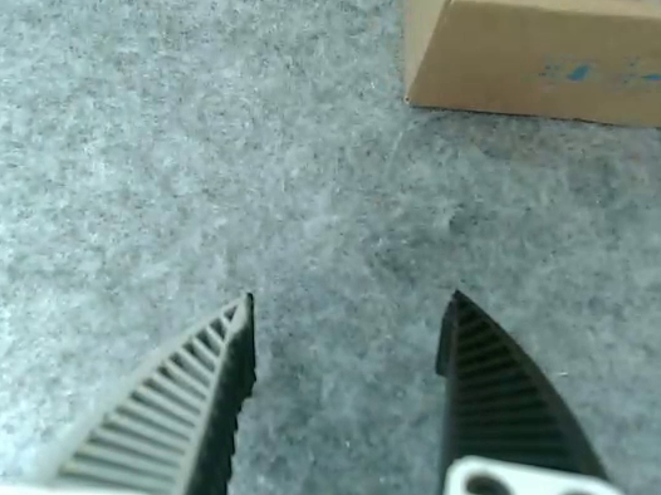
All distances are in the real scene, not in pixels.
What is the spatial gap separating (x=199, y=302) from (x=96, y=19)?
118mm

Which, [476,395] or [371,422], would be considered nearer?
[476,395]

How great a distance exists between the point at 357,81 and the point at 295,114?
2.7 centimetres

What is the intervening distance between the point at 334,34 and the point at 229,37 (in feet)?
0.131

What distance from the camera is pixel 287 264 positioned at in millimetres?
186

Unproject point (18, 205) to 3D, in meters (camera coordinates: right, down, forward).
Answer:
(-0.104, -0.014, 0.187)

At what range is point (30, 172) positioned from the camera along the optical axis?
0.191 meters

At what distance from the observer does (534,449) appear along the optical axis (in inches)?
3.67

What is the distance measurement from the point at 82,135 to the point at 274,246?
7.9 centimetres

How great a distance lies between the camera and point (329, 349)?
0.586 ft

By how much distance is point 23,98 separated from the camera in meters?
0.199

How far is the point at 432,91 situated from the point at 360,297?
0.078 m

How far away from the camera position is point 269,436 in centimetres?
16.9

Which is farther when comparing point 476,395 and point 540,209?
point 540,209

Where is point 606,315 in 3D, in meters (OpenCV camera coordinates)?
(0.089, 0.022, 0.186)

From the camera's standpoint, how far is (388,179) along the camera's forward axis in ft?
0.647

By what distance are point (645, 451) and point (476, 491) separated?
0.116m

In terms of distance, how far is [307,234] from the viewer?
0.190 m

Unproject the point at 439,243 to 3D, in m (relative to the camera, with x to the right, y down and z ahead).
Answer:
(0.037, -0.001, 0.191)

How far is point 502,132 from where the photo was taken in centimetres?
20.5
